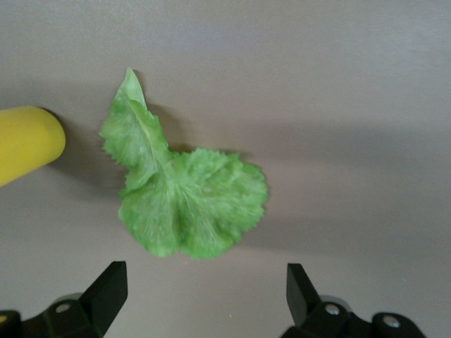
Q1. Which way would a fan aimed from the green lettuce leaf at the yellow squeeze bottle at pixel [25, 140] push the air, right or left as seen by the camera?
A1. left

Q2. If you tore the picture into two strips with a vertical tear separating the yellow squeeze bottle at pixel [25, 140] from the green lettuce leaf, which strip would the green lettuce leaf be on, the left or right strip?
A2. right

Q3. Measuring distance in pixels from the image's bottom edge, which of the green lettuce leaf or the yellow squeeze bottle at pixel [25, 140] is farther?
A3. the yellow squeeze bottle

